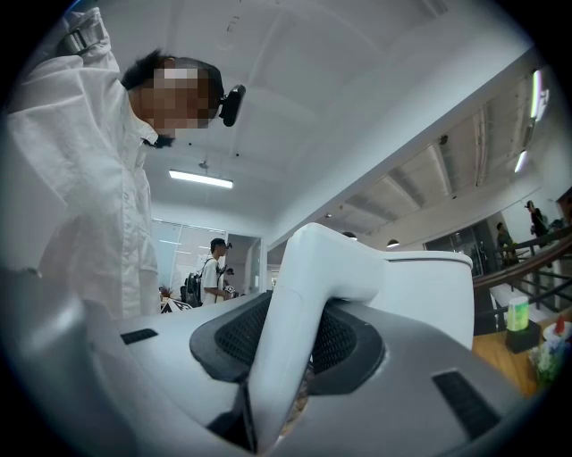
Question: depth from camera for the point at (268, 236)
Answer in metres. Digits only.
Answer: 3.63

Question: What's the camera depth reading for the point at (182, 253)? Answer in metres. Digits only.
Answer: 2.66

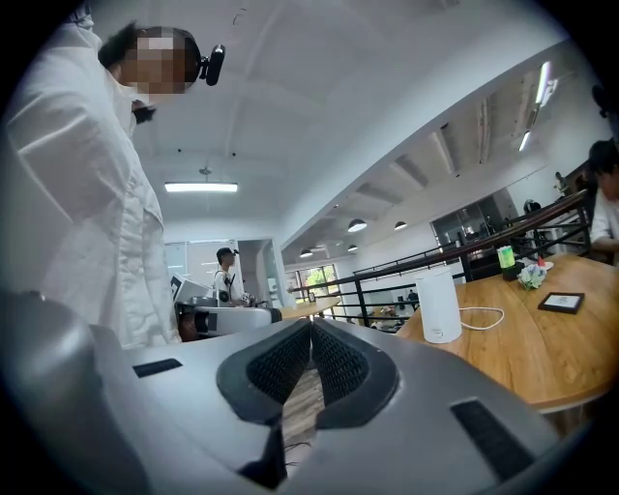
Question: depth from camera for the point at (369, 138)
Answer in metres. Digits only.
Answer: 1.49

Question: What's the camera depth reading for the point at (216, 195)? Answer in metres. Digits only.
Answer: 3.08

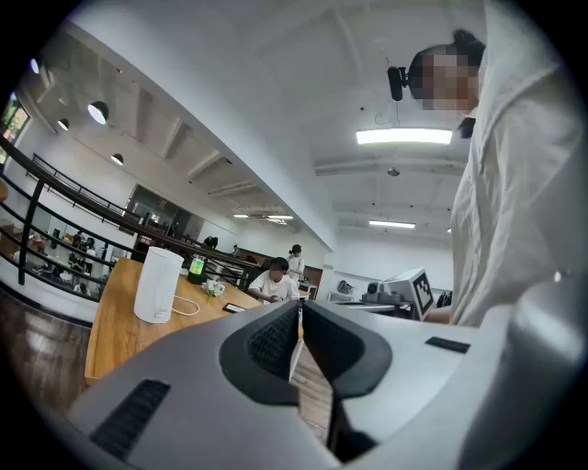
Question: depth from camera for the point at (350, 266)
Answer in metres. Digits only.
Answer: 4.54

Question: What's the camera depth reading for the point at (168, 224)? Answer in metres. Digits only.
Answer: 4.78

